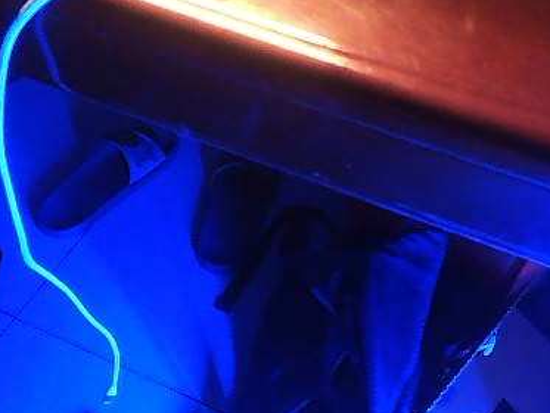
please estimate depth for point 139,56 About 28.4 centimeters from the camera.
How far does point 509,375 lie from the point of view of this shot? 79.5 centimeters or so.
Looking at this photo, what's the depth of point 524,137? The camera is 23.6 centimeters from point 524,137.
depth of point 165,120 Roughly 30.5 centimeters.
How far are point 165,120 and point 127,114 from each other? Just about 2.3 centimeters.
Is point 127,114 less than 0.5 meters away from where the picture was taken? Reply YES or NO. YES
